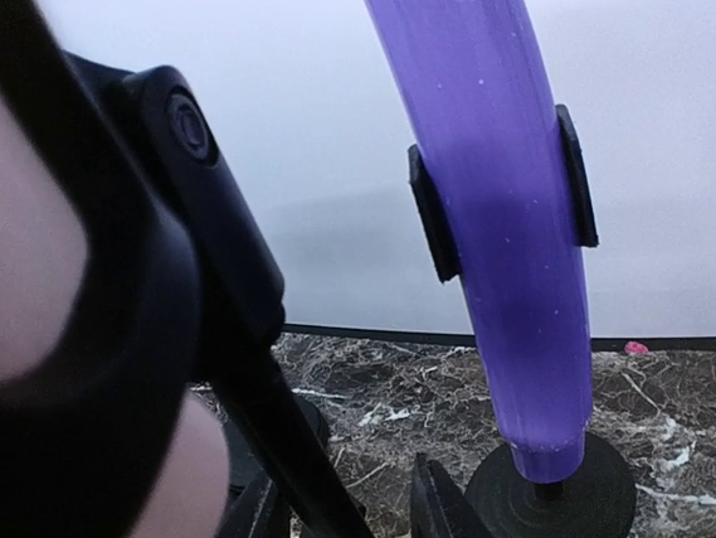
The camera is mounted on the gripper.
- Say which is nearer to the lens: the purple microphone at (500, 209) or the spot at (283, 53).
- the purple microphone at (500, 209)
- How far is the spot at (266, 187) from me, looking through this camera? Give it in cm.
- 44.3 cm
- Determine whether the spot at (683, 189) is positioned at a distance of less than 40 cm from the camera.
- yes
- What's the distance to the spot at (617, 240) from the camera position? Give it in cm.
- 28.8 cm
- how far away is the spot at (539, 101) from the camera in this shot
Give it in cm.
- 7.9 cm
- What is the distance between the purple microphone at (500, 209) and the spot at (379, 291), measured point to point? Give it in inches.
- 14.2 in
